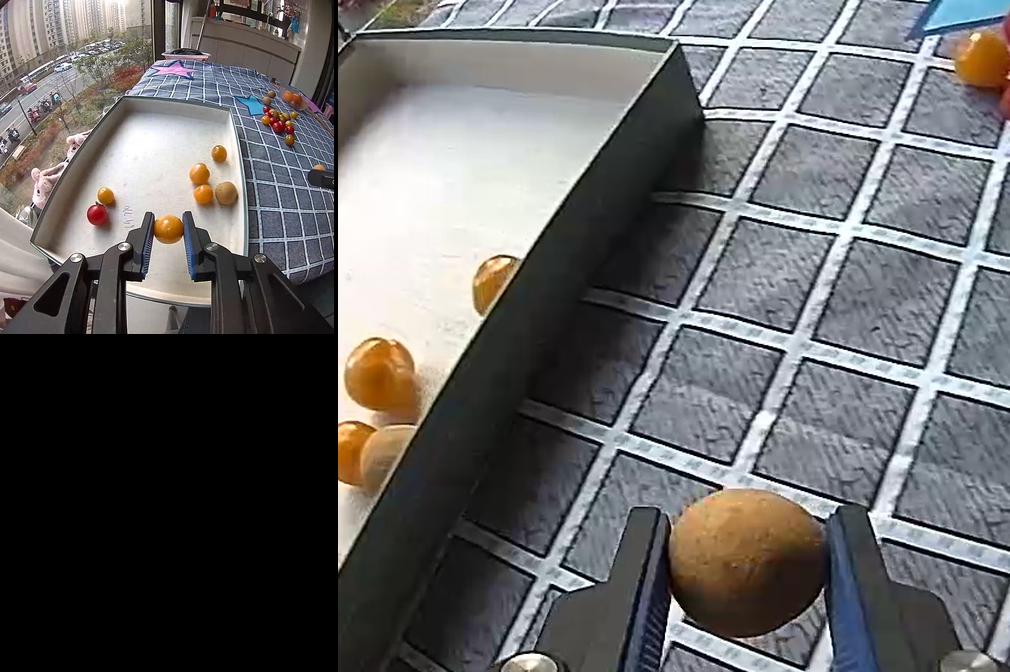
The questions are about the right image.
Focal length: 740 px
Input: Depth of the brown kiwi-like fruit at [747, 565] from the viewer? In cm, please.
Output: 10.8 cm
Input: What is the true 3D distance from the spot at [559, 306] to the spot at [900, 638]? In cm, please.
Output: 17.1 cm
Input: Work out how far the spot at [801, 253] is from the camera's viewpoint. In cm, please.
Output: 22.4 cm
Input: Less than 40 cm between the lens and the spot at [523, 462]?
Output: yep
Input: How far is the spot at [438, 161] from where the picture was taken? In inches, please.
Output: 12.1 in
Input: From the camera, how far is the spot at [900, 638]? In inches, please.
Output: 3.1 in
